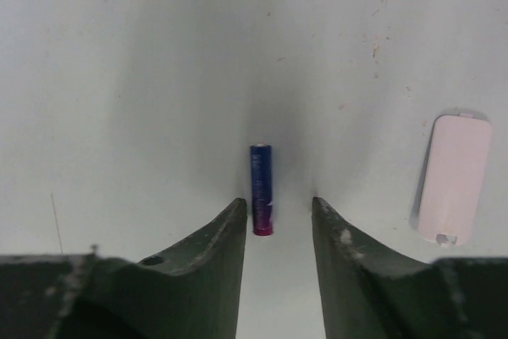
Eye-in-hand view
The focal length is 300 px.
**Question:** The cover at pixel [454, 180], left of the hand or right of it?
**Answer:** right

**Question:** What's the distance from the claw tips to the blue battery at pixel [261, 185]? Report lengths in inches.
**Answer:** 0.5in

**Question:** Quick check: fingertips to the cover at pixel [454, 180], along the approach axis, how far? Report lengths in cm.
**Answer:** 0.7cm

